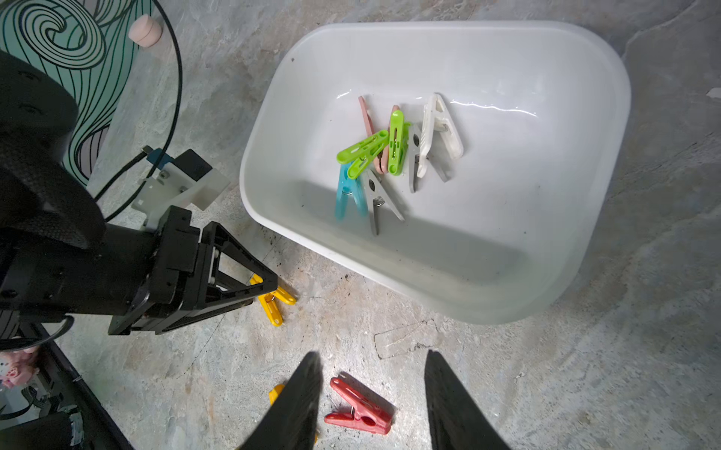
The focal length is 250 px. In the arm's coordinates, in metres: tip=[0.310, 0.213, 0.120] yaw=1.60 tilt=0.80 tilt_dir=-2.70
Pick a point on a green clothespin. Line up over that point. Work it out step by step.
Green clothespin: at (399, 127)
Spot straight below the gripper: (423, 328)
Error right in the picture ≈ -0.010 m
Error up in the picture ≈ 0.151 m
Picture right, in the arm's axes = (cos(yaw), sin(yaw)) = (cos(1.60), sin(1.60)) = (-0.029, 1.000)
Picture up, in the arm's axes = (-sin(yaw), cos(yaw)) = (-1.000, -0.029)
Move = error right × picture right + error up × picture up = -0.010 × (-0.029, 1.000) + 0.151 × (-1.000, -0.029) = (-0.151, -0.014) m
Target = tip + move = (0.310, 0.213) + (-0.151, -0.014) = (0.159, 0.199) m
Distance to move = √((-0.151)² + (-0.014)²) = 0.152 m
Lined up to begin with (within 0.02 m)? 0.152 ≥ 0.02, so no
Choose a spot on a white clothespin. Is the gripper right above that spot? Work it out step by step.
White clothespin: at (436, 116)
Spot straight below the gripper: (423, 328)
Error right in the picture ≈ 0.021 m
Error up in the picture ≈ 0.159 m
Picture right, in the arm's axes = (cos(yaw), sin(yaw)) = (cos(1.60), sin(1.60)) = (-0.029, 1.000)
Picture up, in the arm's axes = (-sin(yaw), cos(yaw)) = (-1.000, -0.029)
Move = error right × picture right + error up × picture up = 0.021 × (-0.029, 1.000) + 0.159 × (-1.000, -0.029) = (-0.160, 0.016) m
Target = tip + move = (0.310, 0.213) + (-0.160, 0.016) = (0.150, 0.229) m
Distance to move = √((-0.160)² + 0.016²) = 0.161 m
Lined up (within 0.02 m)? 0.161 ≥ 0.02, so no
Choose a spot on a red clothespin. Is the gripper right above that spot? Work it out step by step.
Red clothespin: at (366, 417)
Spot straight below the gripper: (423, 328)
Error right in the picture ≈ -0.047 m
Error up in the picture ≈ -0.065 m
Picture right, in the arm's axes = (cos(yaw), sin(yaw)) = (cos(1.60), sin(1.60)) = (-0.029, 1.000)
Picture up, in the arm's axes = (-sin(yaw), cos(yaw)) = (-1.000, -0.029)
Move = error right × picture right + error up × picture up = -0.047 × (-0.029, 1.000) + (-0.065) × (-1.000, -0.029) = (0.066, -0.045) m
Target = tip + move = (0.310, 0.213) + (0.066, -0.045) = (0.376, 0.168) m
Distance to move = √(0.066² + (-0.045)²) = 0.080 m
Lined up (within 0.02 m)? 0.080 ≥ 0.02, so no
